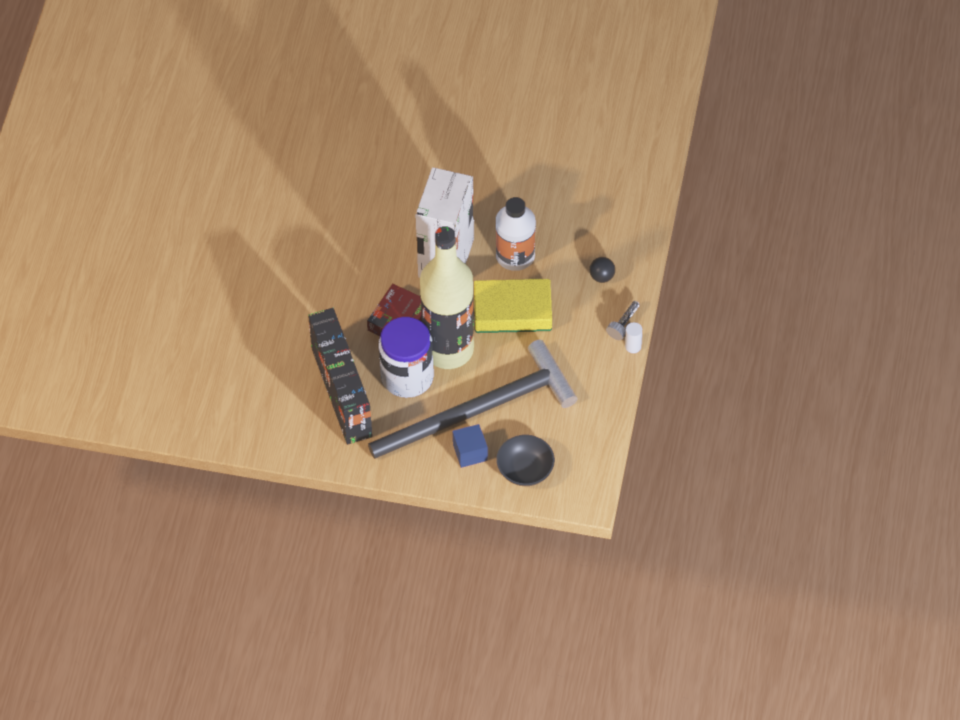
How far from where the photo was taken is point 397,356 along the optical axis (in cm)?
457.7

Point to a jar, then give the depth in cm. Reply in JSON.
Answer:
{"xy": [406, 357], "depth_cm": 457.6}

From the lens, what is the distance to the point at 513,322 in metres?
4.70

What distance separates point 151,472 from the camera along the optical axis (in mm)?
5546

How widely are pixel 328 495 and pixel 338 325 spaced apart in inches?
37.15

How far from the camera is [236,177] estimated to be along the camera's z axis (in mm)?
4880

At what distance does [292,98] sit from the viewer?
16.267 ft

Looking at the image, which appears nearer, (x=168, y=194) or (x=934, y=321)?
(x=168, y=194)

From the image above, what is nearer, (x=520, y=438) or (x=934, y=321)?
(x=520, y=438)

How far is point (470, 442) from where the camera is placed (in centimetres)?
458.2

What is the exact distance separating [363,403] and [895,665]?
125.7 centimetres

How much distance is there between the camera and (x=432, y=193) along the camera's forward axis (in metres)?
4.66

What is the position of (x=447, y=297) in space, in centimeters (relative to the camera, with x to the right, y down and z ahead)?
(-4.7, -9.0, 453.3)

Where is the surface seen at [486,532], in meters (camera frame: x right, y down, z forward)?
(0.011, 0.299, 5.478)

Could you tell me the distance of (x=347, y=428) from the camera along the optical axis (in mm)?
4588

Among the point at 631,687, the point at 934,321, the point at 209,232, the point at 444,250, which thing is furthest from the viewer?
the point at 934,321

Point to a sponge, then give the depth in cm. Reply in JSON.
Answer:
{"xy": [512, 306], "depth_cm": 471.3}

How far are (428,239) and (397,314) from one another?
0.405ft

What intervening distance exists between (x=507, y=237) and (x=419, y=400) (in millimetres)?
279
